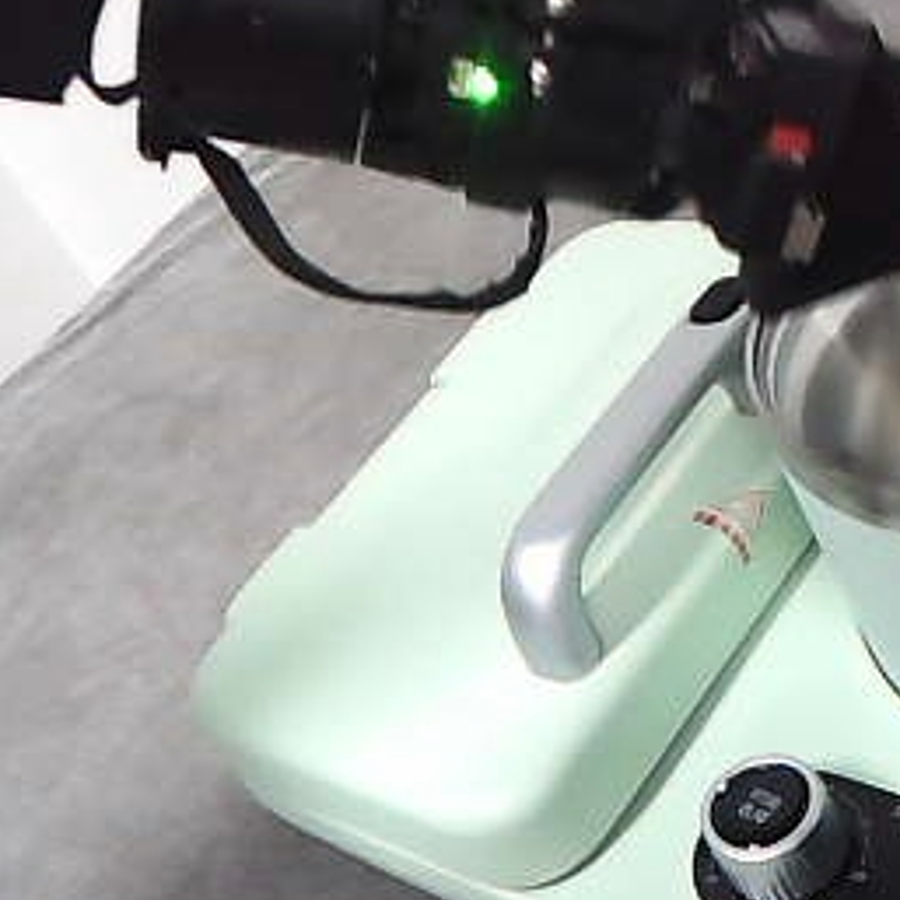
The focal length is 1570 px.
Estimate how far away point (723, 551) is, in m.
0.458
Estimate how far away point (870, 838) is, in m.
0.399
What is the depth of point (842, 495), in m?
0.365
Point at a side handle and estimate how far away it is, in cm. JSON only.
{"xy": [548, 611], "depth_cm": 43.0}
